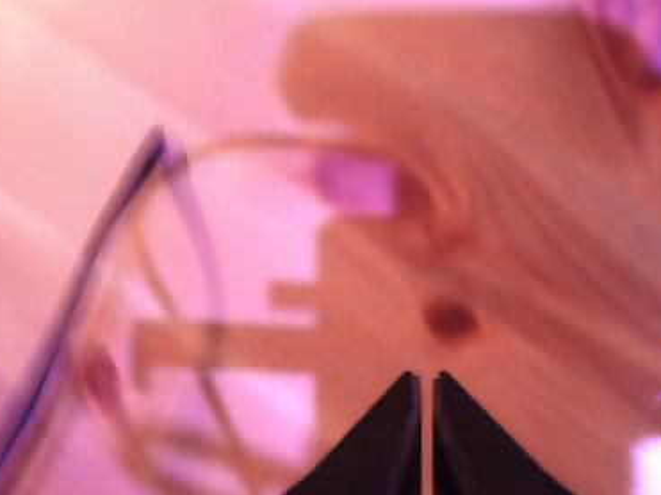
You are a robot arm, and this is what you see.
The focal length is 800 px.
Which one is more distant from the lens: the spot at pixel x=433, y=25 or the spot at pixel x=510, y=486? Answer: The spot at pixel x=433, y=25
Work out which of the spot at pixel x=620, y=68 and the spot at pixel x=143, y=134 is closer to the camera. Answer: The spot at pixel x=620, y=68
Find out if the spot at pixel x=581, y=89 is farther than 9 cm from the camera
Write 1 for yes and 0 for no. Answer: 1
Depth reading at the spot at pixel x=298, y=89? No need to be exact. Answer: 23 cm
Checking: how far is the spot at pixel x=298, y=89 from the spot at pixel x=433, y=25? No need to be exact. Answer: 4 cm
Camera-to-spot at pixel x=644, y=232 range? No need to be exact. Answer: 20 cm
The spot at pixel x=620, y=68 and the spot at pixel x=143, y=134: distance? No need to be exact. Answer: 13 cm
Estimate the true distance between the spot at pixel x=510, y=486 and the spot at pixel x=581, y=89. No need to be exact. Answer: 14 cm
